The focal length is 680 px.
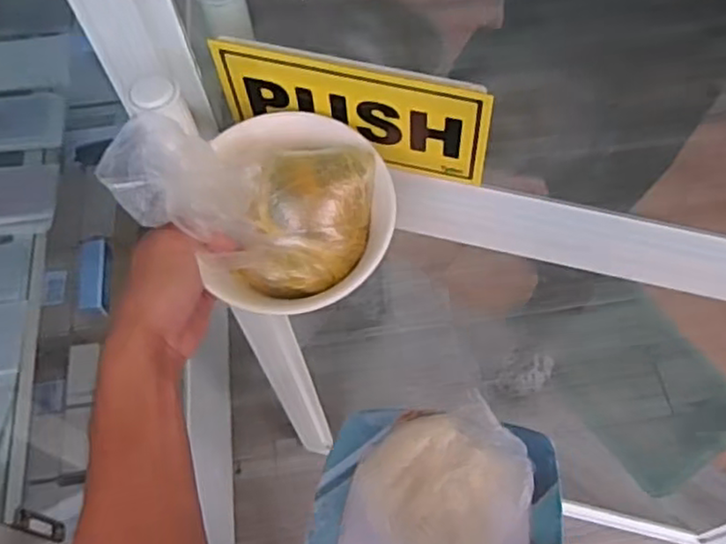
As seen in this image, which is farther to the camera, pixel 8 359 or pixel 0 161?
pixel 0 161

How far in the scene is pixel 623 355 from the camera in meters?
1.525

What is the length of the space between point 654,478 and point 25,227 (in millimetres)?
1236

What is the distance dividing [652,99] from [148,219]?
1866 mm

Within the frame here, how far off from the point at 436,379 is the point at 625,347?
0.450 metres

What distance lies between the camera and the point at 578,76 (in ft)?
6.701

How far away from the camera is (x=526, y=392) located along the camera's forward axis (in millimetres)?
1497

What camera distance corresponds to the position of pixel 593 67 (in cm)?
202.4

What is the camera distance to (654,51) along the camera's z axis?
1960 mm

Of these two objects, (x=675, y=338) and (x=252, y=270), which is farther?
(x=675, y=338)

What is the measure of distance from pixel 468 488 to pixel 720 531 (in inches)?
40.47

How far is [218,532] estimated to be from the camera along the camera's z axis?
4.409 ft

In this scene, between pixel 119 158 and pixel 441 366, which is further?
pixel 441 366

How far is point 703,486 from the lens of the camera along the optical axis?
53.19 inches

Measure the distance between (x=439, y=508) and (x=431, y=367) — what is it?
41.20 inches

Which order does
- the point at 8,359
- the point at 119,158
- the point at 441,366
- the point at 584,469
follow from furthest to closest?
the point at 441,366 → the point at 584,469 → the point at 8,359 → the point at 119,158

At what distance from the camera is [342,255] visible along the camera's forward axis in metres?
0.501

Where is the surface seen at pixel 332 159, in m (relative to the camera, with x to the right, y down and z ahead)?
(-0.021, -0.081, 0.501)

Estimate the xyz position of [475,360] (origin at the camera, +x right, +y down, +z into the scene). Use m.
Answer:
(0.264, 0.207, 1.554)

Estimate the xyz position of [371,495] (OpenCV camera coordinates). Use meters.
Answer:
(0.007, 0.187, 0.556)

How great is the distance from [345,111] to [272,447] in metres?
1.112

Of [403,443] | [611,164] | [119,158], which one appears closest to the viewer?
[119,158]

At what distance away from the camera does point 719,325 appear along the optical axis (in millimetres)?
1640
